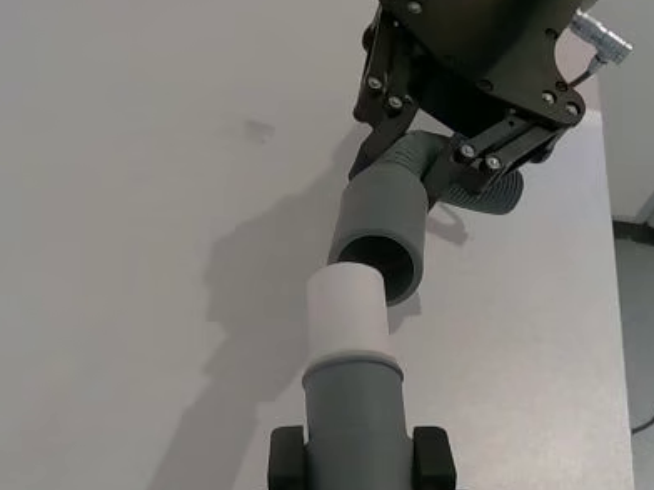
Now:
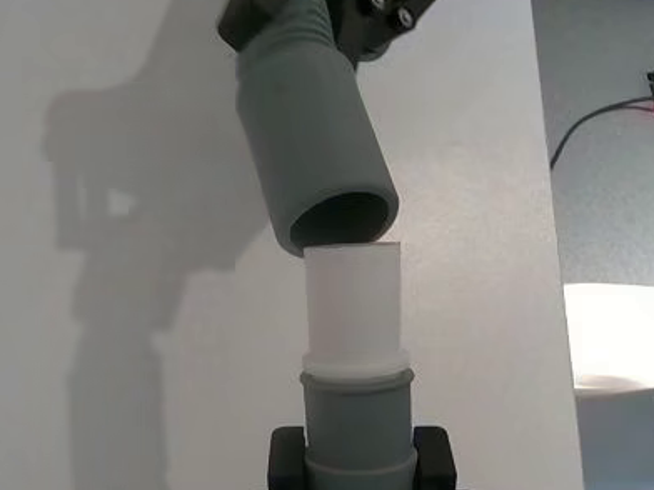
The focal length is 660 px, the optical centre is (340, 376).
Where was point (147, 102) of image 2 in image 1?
[283, 282]
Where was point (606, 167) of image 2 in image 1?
out of view
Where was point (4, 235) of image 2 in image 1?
[150, 365]
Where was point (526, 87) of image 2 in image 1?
[606, 303]
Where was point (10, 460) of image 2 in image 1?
out of view
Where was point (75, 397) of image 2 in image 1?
out of view
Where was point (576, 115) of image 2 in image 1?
out of view
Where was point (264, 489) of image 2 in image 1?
out of view
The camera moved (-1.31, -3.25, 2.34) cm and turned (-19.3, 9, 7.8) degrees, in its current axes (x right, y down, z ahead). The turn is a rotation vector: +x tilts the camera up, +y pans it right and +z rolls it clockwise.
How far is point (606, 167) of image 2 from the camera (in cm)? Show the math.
In image 1: out of view, so can't triangulate
Depth ≈ 123.7 cm
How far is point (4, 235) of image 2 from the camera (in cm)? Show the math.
In image 1: (150, 365)
Lens distortion: small
With the camera's turn undone = (150, 365) rotated by (19.3, -9, -7.8) degrees = (-1, 163)
Disparity in y = 163 − 235 = -72 px
Pixels from centre = 163 − 376 = -213 px
Depth = (focal length × move down − pixels from centre × move ahead) / disparity = (660 × (-3.25) − (-213) × 2.34) / (-72) = (-2145 − (-498.42)) / (-72) = -1646.58 / (-72) = 22.9 cm
